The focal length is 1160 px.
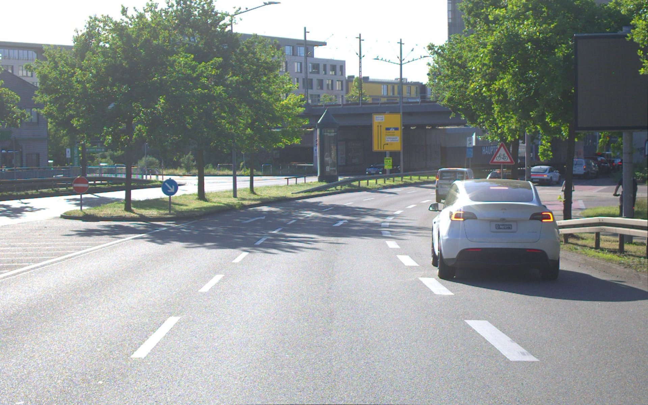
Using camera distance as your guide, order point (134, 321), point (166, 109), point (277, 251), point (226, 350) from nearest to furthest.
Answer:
point (226, 350), point (134, 321), point (277, 251), point (166, 109)

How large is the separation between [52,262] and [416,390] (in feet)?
44.8

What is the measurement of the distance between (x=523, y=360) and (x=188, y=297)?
20.8ft

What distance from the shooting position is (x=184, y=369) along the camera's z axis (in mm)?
9591

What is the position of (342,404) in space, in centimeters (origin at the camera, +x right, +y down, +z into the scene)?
(14, 146, 825)

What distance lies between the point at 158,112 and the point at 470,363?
3241cm

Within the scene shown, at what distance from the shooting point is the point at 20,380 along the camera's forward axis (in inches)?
354

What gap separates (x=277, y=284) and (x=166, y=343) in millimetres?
6839

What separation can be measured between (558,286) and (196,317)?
6.96 meters

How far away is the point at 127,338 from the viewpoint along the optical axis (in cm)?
1149

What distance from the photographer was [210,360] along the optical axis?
398 inches

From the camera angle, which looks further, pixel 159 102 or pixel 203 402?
pixel 159 102

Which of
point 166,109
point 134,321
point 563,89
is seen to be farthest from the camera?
point 166,109

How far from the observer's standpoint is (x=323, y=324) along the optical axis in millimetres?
12803

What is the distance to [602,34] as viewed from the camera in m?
27.7

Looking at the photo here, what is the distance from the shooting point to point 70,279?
17969 mm

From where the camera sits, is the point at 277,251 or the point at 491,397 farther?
the point at 277,251

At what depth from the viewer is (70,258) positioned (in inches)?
883

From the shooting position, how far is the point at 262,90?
52.4 m

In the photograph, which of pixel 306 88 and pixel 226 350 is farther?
pixel 306 88

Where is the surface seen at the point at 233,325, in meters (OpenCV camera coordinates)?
(-0.96, 1.37, 12.59)

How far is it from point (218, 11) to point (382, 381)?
45134 mm

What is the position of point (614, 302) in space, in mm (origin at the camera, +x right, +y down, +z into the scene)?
(3992, 1407, 15760)
